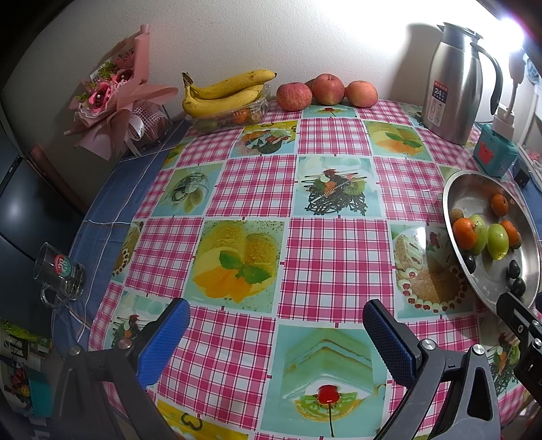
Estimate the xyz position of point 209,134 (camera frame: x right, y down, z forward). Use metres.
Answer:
(-0.151, -0.242, 0.423)

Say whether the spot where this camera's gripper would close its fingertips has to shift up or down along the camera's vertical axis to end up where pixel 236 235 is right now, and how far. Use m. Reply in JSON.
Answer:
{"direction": "up", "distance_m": 0.039}

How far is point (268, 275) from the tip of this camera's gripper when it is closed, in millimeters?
102

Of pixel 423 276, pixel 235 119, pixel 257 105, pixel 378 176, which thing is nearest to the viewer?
pixel 423 276

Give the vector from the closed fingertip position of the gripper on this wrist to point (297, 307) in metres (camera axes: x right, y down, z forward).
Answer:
(0.024, 0.037, 0.076)

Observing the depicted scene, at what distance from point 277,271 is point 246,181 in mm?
157

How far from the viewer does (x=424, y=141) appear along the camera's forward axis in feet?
0.960

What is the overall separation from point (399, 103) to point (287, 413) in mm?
637

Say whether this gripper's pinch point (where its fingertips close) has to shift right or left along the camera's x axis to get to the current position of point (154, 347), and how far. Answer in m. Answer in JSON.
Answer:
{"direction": "left", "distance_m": 0.049}

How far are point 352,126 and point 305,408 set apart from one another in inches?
17.24

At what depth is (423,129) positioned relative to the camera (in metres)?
0.316

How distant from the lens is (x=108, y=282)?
271mm

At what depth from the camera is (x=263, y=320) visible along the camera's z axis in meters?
0.206

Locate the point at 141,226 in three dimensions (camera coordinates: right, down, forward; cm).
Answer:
(-23.6, -2.2, 31.4)

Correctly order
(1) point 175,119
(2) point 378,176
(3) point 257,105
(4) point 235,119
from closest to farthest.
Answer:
(2) point 378,176, (3) point 257,105, (4) point 235,119, (1) point 175,119

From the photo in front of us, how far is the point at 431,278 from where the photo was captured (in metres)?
0.188

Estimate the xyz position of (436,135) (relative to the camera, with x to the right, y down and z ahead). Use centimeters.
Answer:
(34.5, -22.0, 30.3)

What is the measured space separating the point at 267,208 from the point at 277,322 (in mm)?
149

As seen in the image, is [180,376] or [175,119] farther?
[175,119]

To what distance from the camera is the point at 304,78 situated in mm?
396

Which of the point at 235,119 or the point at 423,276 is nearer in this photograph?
the point at 423,276

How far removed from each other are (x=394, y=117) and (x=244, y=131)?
331 mm

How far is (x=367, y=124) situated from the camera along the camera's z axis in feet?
1.106

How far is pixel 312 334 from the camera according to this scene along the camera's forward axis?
19.0 centimetres

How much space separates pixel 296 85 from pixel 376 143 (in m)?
0.215

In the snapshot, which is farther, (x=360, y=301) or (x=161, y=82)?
(x=161, y=82)

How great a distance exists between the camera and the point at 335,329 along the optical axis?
188 mm
